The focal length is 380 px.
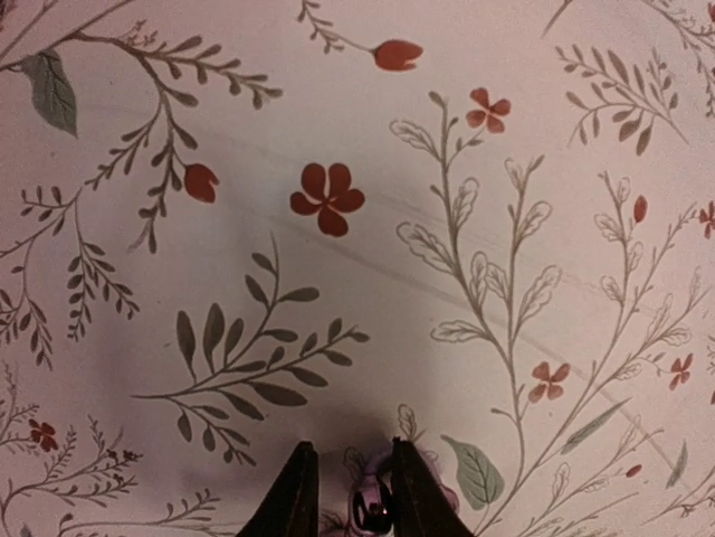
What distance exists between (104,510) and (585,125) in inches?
7.92

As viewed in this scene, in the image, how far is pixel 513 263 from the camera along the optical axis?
0.298ft

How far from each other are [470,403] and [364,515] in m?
0.05

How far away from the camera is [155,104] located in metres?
0.08

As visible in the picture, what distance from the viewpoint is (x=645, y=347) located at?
96mm

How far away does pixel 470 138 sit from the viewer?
0.09 m

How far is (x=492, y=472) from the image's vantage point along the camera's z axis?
9.9cm

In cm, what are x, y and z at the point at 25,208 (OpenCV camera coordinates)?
(-9.9, -1.6, 8.4)

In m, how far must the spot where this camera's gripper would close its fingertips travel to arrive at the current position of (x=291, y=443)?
0.02

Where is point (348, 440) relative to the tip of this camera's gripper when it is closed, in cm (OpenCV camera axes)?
(-0.2, -0.4, 0.2)

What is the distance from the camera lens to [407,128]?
3.37 inches

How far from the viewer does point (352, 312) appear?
9.1cm

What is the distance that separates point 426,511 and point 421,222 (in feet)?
0.21

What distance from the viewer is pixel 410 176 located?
87 mm

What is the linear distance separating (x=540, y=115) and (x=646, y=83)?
0.05m

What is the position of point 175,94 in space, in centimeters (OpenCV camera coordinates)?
(-4.5, -4.2, 8.2)

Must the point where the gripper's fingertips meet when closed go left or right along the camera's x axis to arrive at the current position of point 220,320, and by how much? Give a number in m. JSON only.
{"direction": "left", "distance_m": 0.034}

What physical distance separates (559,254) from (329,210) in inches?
2.40

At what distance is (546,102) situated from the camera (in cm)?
8.6

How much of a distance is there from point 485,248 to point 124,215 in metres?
0.09

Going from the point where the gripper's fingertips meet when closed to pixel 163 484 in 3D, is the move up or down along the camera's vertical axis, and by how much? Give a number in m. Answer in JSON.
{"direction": "down", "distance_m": 0.018}

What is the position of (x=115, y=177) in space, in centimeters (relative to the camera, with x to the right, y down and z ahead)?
(-6.2, -2.2, 8.4)
